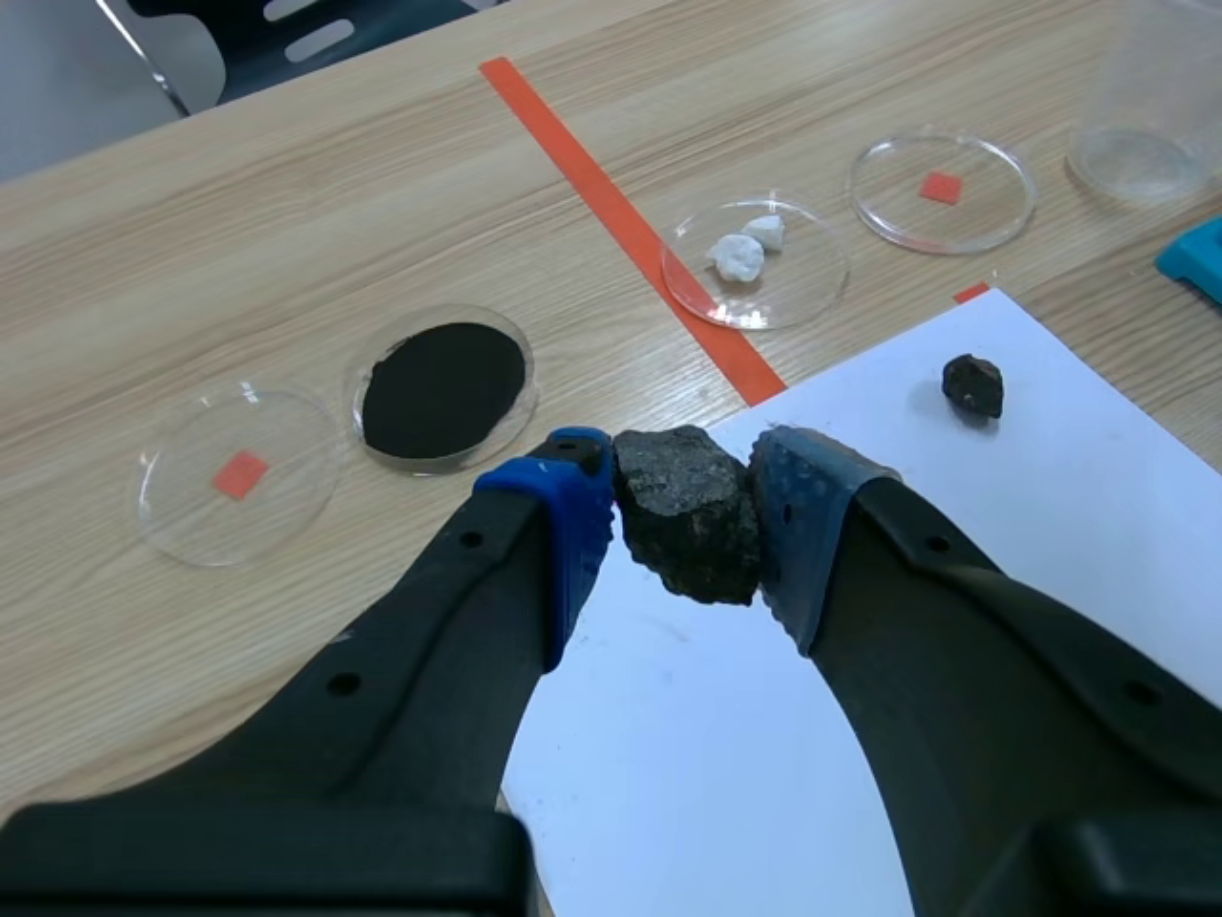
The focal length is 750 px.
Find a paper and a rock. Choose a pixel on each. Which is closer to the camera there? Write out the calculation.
Paper: at (762, 747), depth ~ 25.6 cm
Rock: at (688, 516), depth ~ 13.6 cm
Depths: 13.6 < 25.6
Answer: rock
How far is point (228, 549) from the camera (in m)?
0.318
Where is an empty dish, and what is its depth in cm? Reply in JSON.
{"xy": [189, 512], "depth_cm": 33.0}
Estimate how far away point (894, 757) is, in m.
0.106
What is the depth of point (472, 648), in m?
0.092
